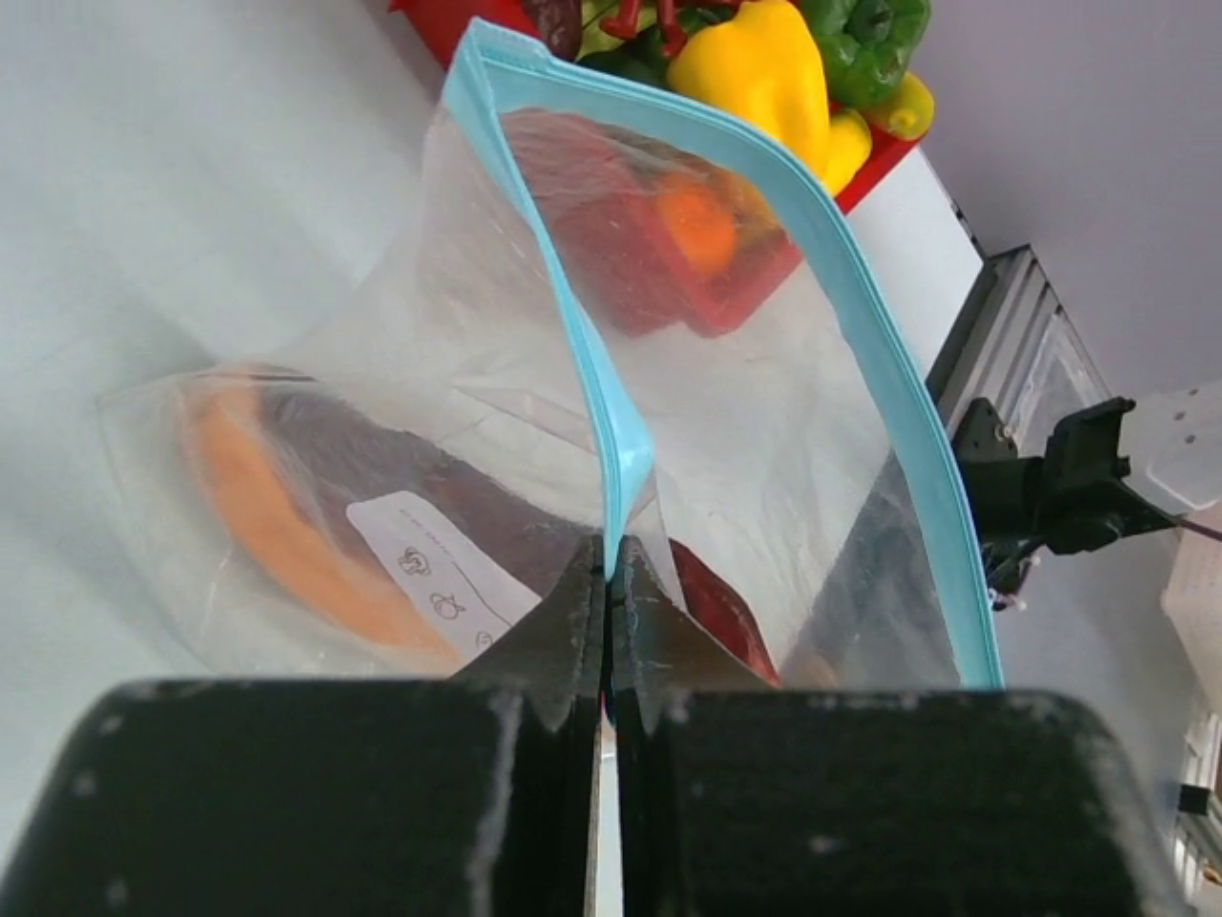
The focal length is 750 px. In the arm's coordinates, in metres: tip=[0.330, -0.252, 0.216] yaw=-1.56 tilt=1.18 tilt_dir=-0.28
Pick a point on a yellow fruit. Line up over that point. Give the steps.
Yellow fruit: pixel (905, 115)
Spot straight below the gripper: (354, 590)
Offset right in the image ≈ 0.278 m
Offset up in the image ≈ 0.278 m
Image right, in the arm's axes = (cos(yaw), sin(yaw)) = (cos(-1.56), sin(-1.56)) = (0.011, -1.000)
Image up, in the arm's axes = (-sin(yaw), cos(yaw)) = (1.000, 0.011)
Move = offset right × image right + offset up × image up = 0.278 × (0.011, -1.000) + 0.278 × (1.000, 0.011) = (0.281, -0.275) m
Target = tip + move = (0.330, -0.252) + (0.281, -0.275) = (0.611, -0.527) m
Distance to move = √(0.281² + (-0.275)²) = 0.393 m
Lined up before the move (within 0.02 m)? 0.393 ≥ 0.02, so no
